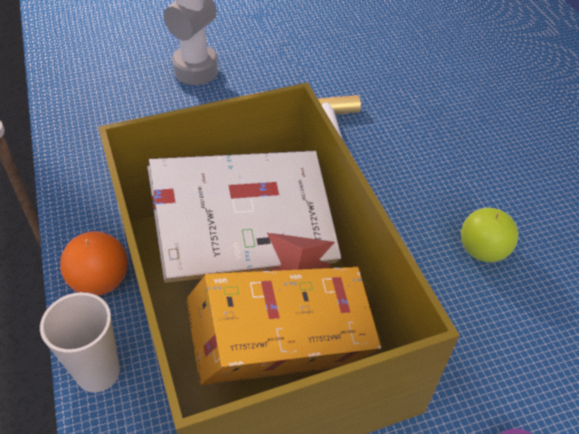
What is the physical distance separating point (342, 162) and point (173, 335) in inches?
11.19

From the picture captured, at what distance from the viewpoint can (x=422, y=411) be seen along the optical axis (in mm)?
704

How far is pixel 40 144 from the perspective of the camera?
3.170 ft

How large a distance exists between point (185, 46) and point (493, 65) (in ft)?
1.729

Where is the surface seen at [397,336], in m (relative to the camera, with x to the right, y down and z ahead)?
(0.119, 0.132, 0.710)

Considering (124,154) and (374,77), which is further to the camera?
(374,77)

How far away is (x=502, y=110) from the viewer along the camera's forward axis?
104.1cm

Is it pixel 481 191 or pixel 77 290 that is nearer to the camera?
pixel 77 290

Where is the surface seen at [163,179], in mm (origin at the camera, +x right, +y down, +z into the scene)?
(-137, -41, 701)

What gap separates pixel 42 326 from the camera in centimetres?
64.1

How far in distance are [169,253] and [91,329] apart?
0.131 meters

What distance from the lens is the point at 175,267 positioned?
2.194 feet

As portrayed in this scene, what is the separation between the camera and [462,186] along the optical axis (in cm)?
93.1

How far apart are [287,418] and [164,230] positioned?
0.234m

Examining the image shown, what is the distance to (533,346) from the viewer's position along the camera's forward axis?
76.6 centimetres

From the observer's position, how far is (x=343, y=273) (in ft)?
2.223
